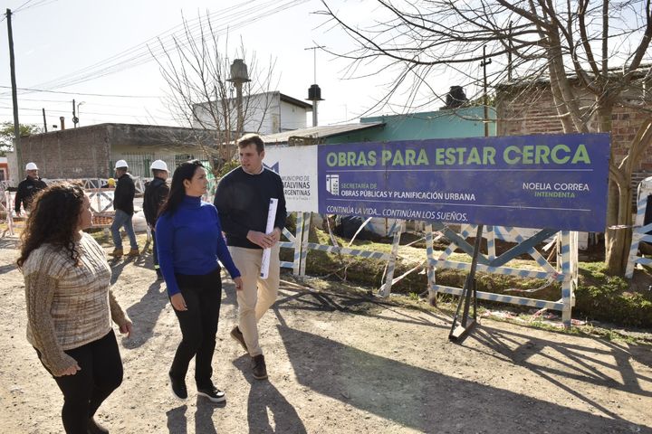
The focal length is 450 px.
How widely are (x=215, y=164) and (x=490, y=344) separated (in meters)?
10.5

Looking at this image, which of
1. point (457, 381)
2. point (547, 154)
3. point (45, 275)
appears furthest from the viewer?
point (547, 154)

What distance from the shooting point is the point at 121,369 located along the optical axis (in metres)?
2.81

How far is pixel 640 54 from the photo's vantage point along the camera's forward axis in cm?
485

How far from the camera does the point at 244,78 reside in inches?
456

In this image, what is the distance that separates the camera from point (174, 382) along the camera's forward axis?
11.4ft

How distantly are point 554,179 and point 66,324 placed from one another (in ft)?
14.5

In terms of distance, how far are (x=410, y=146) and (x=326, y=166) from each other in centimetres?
145

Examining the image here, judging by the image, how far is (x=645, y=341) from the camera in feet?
15.4

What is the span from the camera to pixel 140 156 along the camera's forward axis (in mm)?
26500

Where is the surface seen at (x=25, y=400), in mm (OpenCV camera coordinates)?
(-2453, 1498, 3693)

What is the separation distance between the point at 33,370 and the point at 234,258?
7.27ft

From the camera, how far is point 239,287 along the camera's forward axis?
12.3ft

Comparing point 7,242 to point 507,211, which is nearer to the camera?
point 507,211

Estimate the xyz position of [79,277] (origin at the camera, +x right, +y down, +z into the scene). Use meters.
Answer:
(-1.35, 0.33, 2.47)

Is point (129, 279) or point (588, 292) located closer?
point (588, 292)

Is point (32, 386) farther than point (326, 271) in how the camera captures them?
No

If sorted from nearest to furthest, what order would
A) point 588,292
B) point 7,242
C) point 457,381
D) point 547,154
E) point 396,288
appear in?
point 457,381, point 547,154, point 588,292, point 396,288, point 7,242

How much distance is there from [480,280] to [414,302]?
3.35 ft

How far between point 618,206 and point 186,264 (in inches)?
234

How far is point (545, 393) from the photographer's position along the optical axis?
3.65 meters

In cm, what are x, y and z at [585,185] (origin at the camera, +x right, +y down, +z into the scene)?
(255, -31, 444)

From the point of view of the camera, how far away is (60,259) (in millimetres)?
2389
